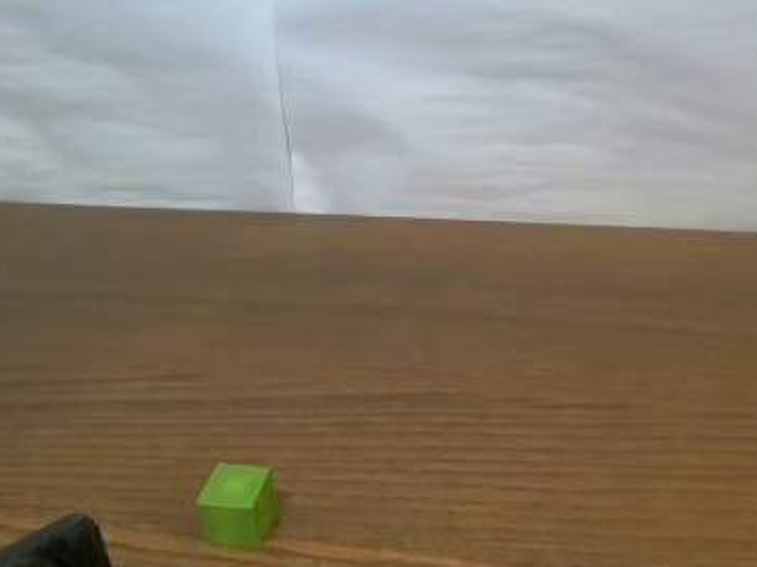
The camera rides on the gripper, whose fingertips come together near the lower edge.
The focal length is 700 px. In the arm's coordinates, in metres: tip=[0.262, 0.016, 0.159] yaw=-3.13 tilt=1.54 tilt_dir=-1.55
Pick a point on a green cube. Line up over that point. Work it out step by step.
Green cube: pixel (239, 508)
Going straight down, the gripper lands: below the picture
Error right in the picture: about -0.095 m
Error up in the picture: about 0.153 m
Picture right, in the arm's axes = (cos(yaw), sin(yaw)) = (cos(-3.13), sin(-3.13)) = (-1.000, -0.012)
Picture up, in the arm's axes = (-sin(yaw), cos(yaw)) = (0.012, -1.000)
Move = error right * picture right + error up * picture up = -0.095 * (-1.000, -0.012) + 0.153 * (0.012, -1.000) = (0.097, -0.152) m
New position = tip + move = (0.262, 0.016) + (0.097, -0.152) = (0.359, -0.136) m
Distance to move = sqrt(0.097^2 + (-0.152)^2) = 0.180 m
Lined up already (within 0.02 m)? 0.180 >= 0.02, so no
